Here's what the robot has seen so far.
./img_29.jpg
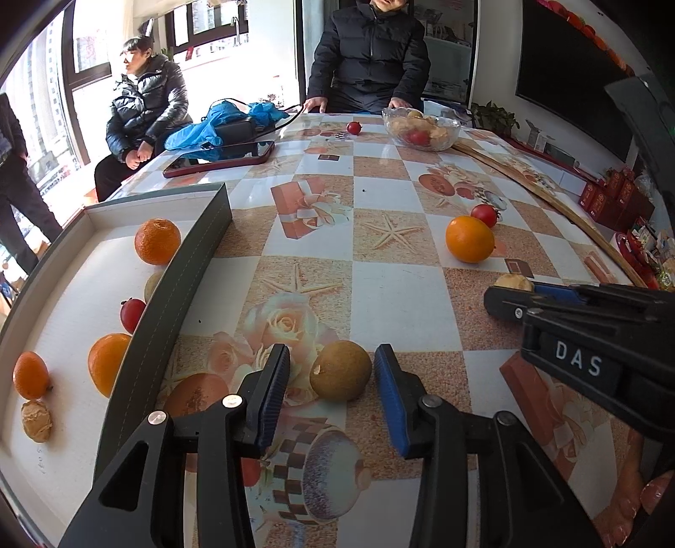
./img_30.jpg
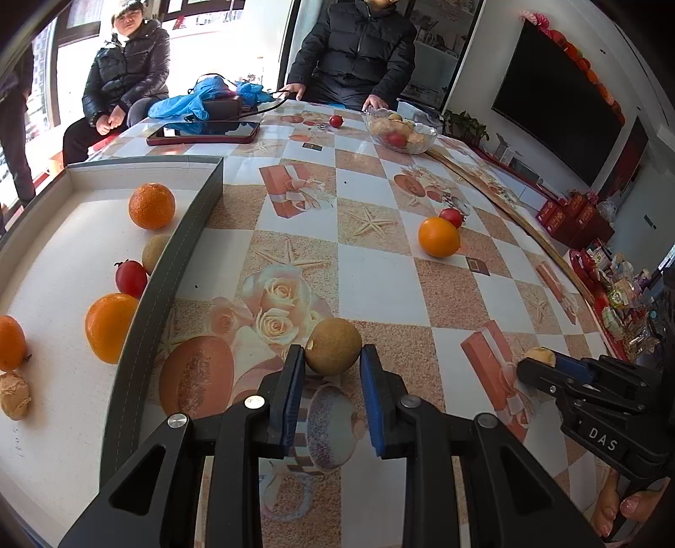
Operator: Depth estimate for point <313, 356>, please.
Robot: From where the picture was taken, point <313, 356> is about 4.4 in away.
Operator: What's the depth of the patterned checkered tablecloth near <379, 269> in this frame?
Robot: The distance between the lens and the patterned checkered tablecloth near <379, 269> is 7.3 in.
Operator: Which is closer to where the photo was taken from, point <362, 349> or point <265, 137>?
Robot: Between point <362, 349> and point <265, 137>, the one more in the foreground is point <362, 349>.
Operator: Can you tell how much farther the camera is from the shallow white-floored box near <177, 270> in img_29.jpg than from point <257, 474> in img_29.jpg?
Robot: The offset in depth of the shallow white-floored box near <177, 270> in img_29.jpg relative to point <257, 474> in img_29.jpg is 1.7 in.
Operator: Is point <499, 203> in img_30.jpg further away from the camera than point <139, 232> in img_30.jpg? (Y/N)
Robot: Y
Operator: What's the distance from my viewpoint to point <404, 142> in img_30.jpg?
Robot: The distance from the camera to point <404, 142> in img_30.jpg is 13.5 in.
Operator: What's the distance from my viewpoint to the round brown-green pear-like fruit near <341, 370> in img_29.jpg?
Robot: The depth of the round brown-green pear-like fruit near <341, 370> in img_29.jpg is 4.1 in.
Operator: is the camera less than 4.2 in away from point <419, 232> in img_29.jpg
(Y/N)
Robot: N
